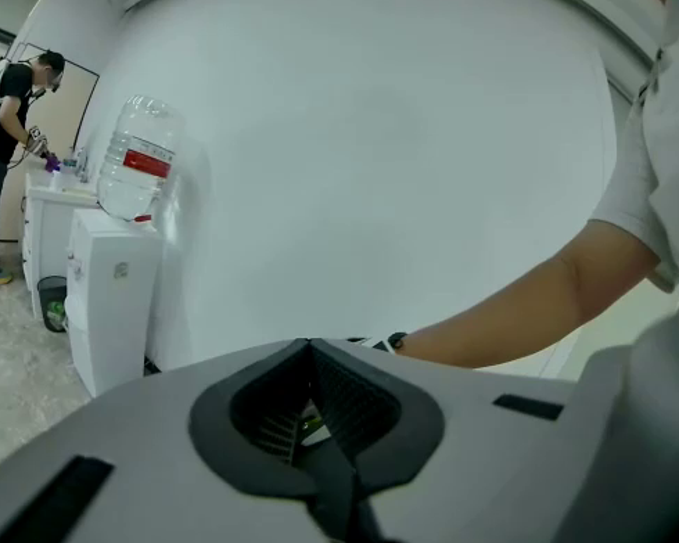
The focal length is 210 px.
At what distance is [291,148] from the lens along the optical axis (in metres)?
0.62

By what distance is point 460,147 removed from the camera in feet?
1.78

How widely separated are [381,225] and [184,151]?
893mm

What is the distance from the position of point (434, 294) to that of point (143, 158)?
104.9 cm

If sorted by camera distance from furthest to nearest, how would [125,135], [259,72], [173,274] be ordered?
[173,274] → [259,72] → [125,135]

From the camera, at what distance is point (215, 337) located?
77.2 centimetres

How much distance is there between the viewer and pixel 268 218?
2.184 ft

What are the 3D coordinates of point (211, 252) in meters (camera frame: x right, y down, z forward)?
(-0.496, -0.062, 0.718)

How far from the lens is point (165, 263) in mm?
764

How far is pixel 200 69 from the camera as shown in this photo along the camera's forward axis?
601mm

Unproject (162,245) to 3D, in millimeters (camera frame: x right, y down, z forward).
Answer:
(-803, -94, 751)

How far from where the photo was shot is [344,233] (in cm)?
63.7

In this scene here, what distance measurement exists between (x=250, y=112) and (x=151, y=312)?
1.07 meters

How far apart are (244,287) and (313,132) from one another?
1.981 feet

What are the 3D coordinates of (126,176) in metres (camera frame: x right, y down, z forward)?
(-0.706, -0.297, 0.437)

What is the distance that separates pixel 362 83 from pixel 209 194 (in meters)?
0.71

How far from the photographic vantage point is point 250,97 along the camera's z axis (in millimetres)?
602

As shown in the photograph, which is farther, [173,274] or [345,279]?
[173,274]

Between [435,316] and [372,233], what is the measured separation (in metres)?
0.32

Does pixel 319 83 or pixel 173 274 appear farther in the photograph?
pixel 173 274

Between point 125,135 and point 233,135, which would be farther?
point 233,135

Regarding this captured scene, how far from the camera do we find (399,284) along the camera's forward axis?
0.64 m

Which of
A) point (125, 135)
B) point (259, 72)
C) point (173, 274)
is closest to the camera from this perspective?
point (125, 135)
